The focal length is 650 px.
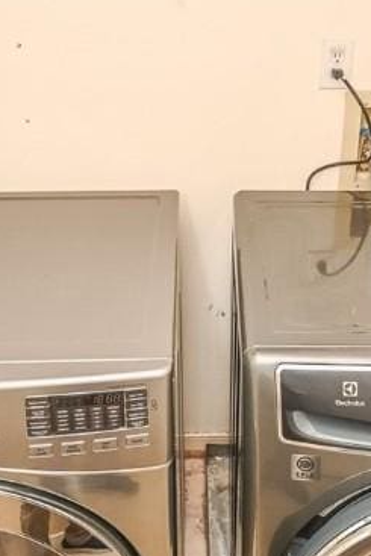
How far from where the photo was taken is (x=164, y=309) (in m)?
1.10

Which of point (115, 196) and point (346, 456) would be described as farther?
point (115, 196)

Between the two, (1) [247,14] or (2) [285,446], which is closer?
(2) [285,446]

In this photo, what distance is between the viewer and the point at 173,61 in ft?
4.72

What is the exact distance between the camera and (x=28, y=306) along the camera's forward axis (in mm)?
1134

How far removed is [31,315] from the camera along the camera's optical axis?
111cm

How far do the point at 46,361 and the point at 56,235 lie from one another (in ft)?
1.44

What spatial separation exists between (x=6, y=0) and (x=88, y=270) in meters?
0.65

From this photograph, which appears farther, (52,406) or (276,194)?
(276,194)

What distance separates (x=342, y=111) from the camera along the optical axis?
58.2 inches

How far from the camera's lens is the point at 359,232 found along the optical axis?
135cm

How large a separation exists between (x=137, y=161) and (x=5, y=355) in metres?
0.70

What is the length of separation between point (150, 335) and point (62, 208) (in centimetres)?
57

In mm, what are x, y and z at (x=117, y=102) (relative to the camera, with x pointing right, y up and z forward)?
(-161, 416, 1492)

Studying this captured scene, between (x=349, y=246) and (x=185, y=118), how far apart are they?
1.64 feet

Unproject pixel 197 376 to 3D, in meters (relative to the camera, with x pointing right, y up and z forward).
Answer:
(0.04, -0.26, 1.84)

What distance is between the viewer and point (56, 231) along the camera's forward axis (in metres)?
1.39

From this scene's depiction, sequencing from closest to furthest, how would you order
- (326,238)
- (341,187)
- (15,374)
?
1. (15,374)
2. (326,238)
3. (341,187)

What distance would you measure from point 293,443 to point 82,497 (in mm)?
320

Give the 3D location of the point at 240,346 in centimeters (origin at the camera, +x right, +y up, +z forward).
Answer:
(9, -11, 110)

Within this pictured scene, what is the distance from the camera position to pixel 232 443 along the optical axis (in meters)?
1.76

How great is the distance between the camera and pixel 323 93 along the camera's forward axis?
4.80 ft

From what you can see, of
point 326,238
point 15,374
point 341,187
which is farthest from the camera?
point 341,187
